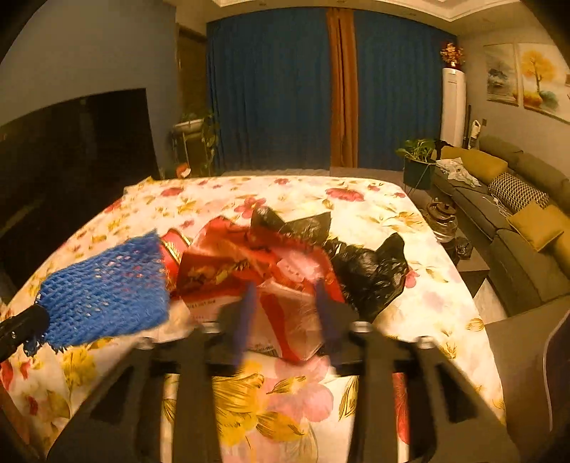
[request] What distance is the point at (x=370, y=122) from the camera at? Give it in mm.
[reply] 2485 mm
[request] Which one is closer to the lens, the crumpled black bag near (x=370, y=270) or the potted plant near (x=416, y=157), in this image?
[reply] the crumpled black bag
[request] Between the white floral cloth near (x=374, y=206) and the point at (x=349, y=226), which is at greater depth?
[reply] the white floral cloth near (x=374, y=206)
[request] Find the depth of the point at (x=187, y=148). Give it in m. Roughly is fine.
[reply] 1.83 m
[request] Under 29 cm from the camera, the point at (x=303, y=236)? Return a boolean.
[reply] true
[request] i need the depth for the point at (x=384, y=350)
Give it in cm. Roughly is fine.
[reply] 6 cm
